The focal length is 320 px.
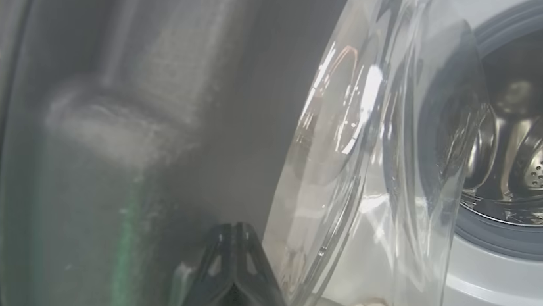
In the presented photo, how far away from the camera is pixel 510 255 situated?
46.5cm

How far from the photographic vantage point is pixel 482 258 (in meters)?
0.48

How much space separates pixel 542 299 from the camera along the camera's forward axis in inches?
17.85

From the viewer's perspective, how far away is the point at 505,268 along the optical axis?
1.540ft

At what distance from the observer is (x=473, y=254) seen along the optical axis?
0.49 m

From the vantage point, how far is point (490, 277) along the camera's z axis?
1.577 ft
